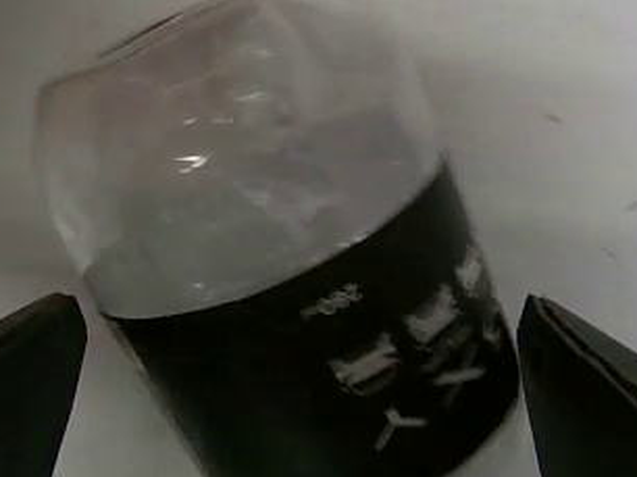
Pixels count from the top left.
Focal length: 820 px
Along the camera's viewing axis, the black label at [294, 363] is 12.0 cm out.
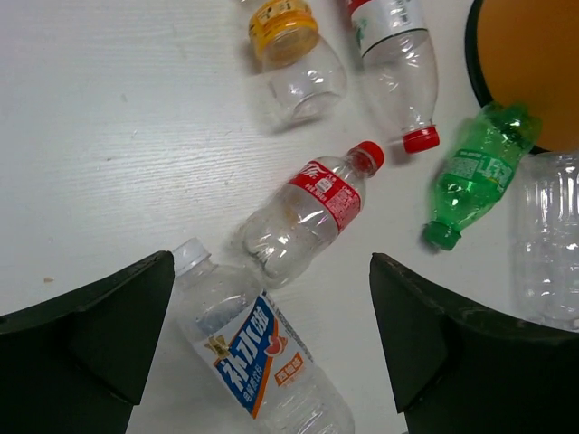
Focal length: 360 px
Along the camera's viewing axis, the surface at [537, 42] is 33.4 cm out.
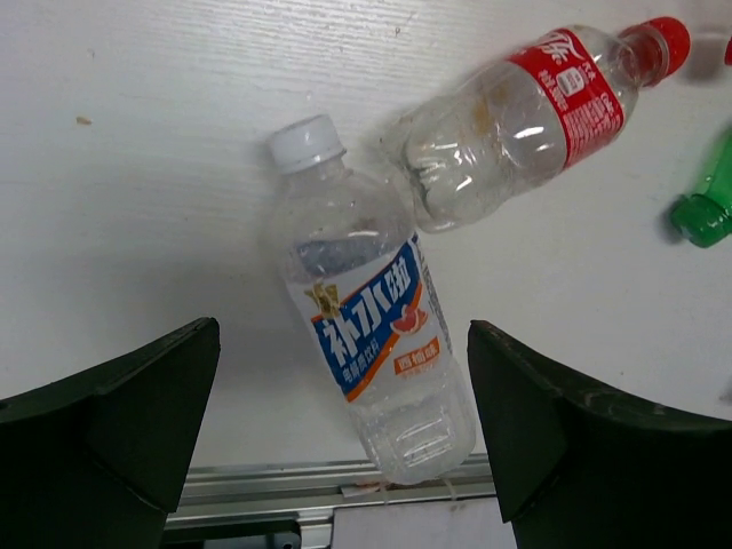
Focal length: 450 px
Along the camera's viewing axis, the surface at [222, 515] is 30.6 cm out.
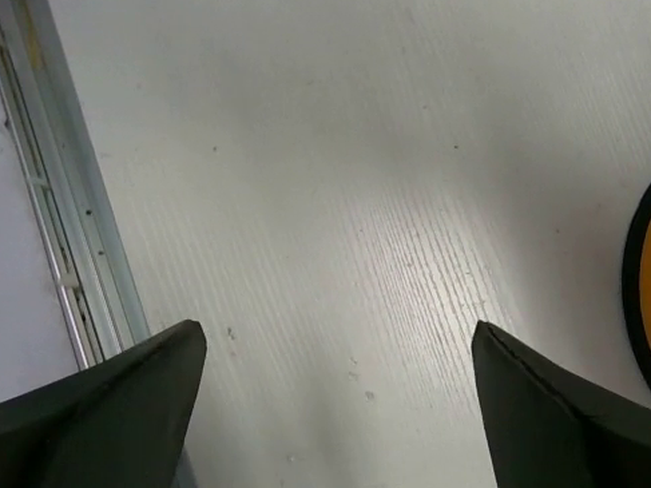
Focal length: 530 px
Along the camera's viewing axis, the metal rail at [59, 215] is 31.2 cm out.
